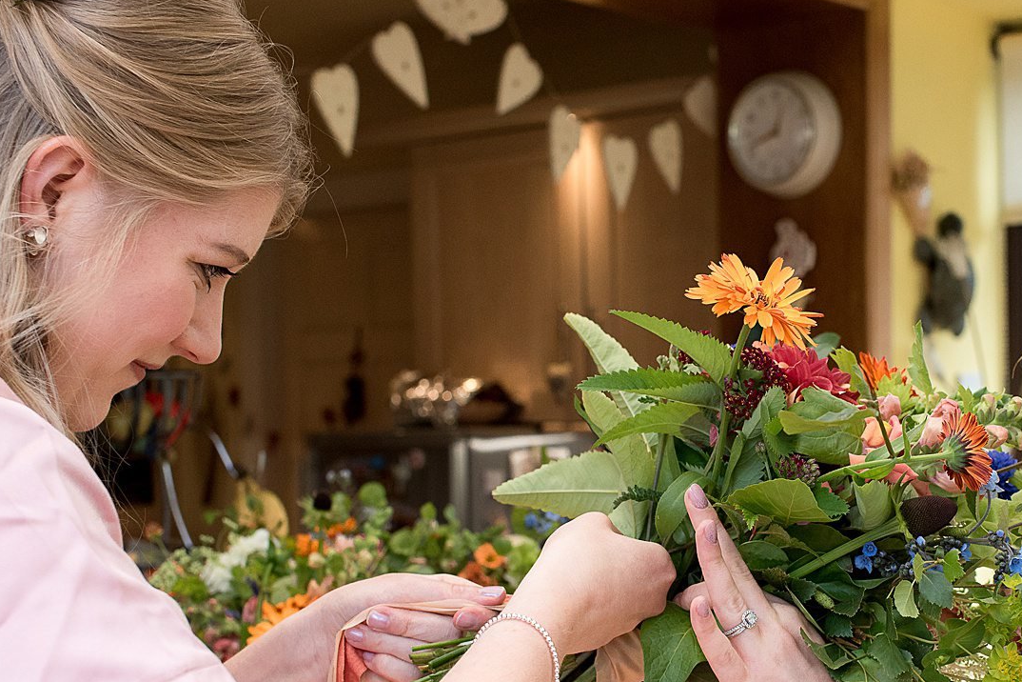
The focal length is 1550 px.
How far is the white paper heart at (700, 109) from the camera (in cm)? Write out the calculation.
Endpoints: (709, 75), (709, 135)
Real span ≈ 16.9 cm
Span in pixels = 135 - 75 = 60 px
Depth = focal length * real span / span in pixels = 1550 * 16.9 / 60 = 436.6 cm
